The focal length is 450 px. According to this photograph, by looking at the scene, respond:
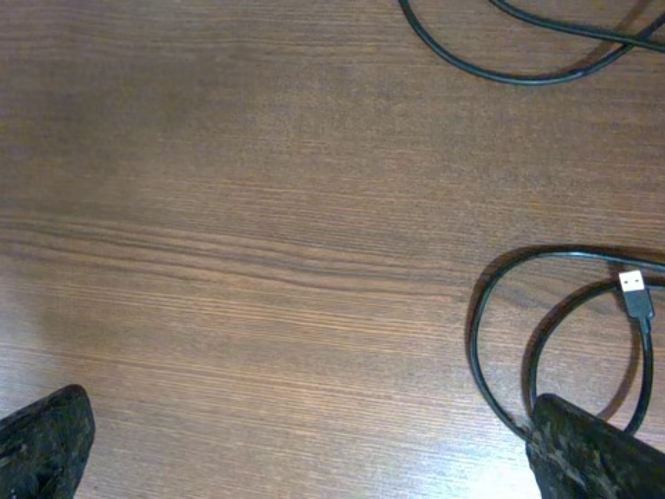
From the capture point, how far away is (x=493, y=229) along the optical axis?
0.32 meters

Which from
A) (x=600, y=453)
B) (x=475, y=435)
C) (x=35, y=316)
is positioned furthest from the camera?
(x=35, y=316)

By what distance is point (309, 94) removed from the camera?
1.122ft

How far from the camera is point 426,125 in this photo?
334 millimetres

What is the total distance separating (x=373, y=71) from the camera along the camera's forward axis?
34.1 centimetres

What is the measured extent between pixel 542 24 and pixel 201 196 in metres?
0.28

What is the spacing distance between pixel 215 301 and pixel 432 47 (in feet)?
0.82

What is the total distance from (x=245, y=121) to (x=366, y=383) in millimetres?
214

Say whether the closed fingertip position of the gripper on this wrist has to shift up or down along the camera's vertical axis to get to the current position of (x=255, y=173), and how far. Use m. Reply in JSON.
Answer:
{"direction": "up", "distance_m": 0.092}

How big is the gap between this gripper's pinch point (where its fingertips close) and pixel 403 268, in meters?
0.24

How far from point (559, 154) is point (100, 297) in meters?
0.36

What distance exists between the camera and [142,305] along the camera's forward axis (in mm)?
334

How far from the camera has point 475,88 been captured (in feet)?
1.10

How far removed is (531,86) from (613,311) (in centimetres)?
16.9

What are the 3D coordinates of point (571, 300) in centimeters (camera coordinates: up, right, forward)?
(-3.5, 16.5, 31.6)

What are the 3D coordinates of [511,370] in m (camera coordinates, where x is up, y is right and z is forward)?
(-0.083, 0.123, 0.314)

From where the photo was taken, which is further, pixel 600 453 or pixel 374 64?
pixel 374 64

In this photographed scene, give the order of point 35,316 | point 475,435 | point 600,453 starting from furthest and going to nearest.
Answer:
point 35,316, point 475,435, point 600,453

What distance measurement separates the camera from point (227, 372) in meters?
0.33

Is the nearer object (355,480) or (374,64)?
(355,480)

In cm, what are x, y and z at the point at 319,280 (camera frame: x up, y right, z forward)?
(-2.3, -1.0, 32.8)

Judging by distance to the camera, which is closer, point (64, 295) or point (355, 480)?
point (355, 480)

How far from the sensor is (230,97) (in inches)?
13.61

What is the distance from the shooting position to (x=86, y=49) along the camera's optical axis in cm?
35.8

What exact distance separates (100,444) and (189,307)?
122mm

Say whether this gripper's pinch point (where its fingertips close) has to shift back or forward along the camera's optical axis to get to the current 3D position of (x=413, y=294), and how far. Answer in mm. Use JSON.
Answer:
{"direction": "forward", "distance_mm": 228}

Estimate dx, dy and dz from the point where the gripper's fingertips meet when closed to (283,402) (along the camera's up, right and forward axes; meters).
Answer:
(-0.075, -0.031, 0.227)
